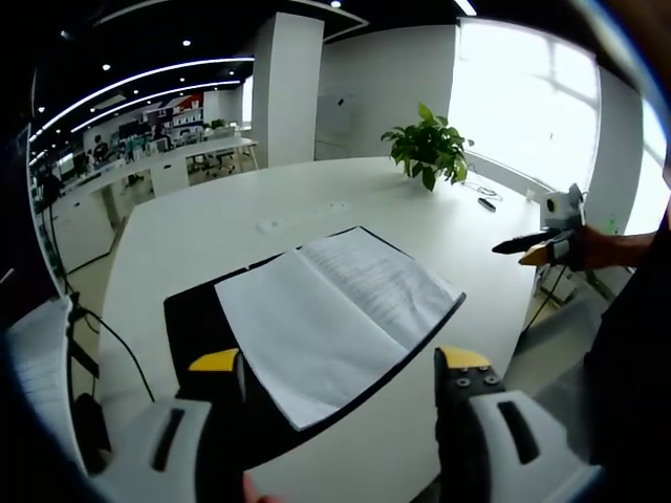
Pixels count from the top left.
* **estimated depth of the point at (447, 165):** 72.3 centimetres.
* **estimated depth of the point at (478, 333):** 30.6 centimetres.
* **estimated depth of the point at (196, 218):** 56.9 centimetres.
* **estimated depth of the point at (260, 108):** 231.4 centimetres.
* **estimated depth of the point at (455, 178):** 87.7 centimetres.
* **estimated depth of the point at (282, 205):** 65.6 centimetres.
* **true distance the point at (455, 178) to the point at (447, 165):** 20.0 centimetres.
